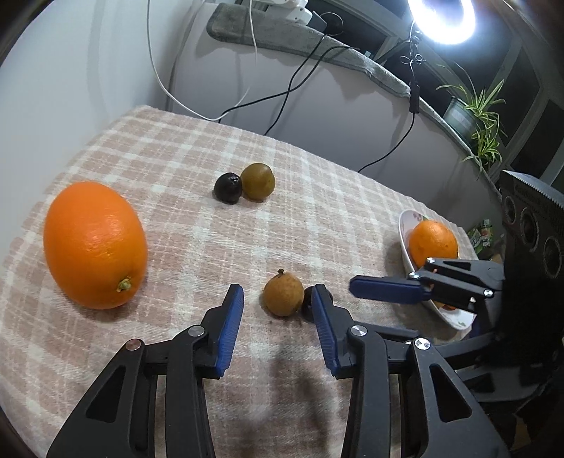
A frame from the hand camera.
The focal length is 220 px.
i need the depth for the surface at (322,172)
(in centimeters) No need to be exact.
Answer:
29 centimeters
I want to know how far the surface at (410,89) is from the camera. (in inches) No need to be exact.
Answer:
13 inches
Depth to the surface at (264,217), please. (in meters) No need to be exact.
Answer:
0.20 meters
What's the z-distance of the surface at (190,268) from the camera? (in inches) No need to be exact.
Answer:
5 inches
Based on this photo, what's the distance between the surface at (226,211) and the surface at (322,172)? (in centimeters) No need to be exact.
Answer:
17 centimeters
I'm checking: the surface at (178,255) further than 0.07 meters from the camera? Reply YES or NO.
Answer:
YES
